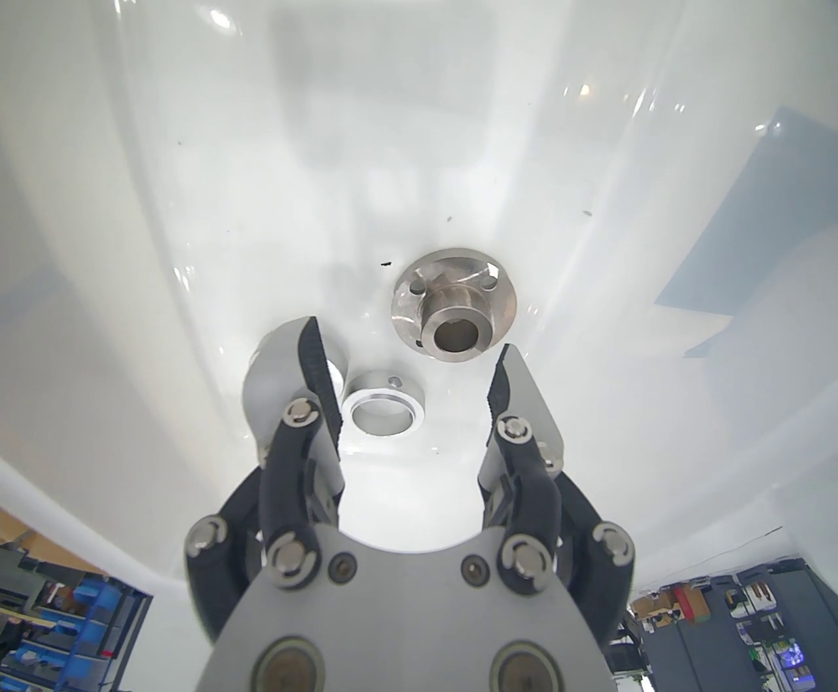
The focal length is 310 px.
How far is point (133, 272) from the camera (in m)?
0.140
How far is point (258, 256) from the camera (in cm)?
13.2
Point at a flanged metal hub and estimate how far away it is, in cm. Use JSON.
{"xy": [454, 304], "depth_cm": 12.3}
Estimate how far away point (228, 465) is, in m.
0.260
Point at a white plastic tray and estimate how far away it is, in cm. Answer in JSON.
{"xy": [197, 196], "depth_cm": 11.6}
